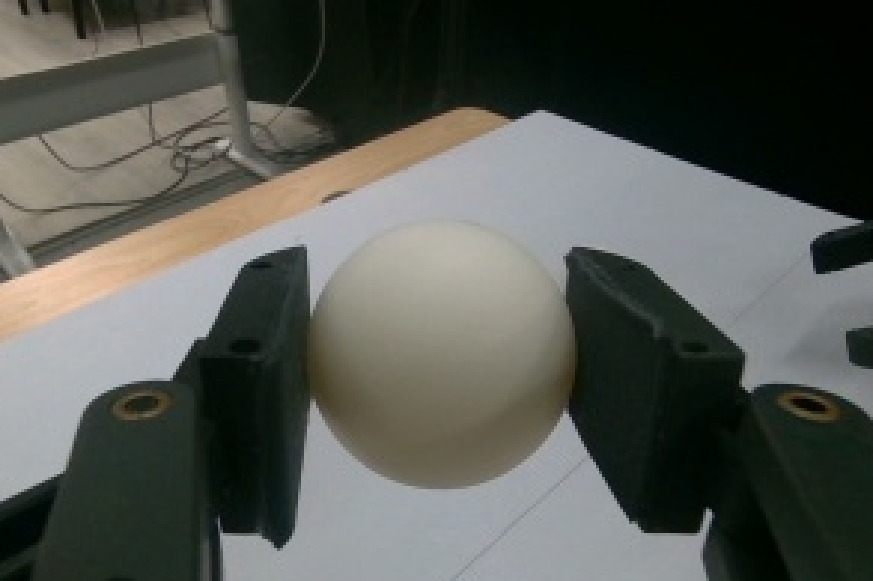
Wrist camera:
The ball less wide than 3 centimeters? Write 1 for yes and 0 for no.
0

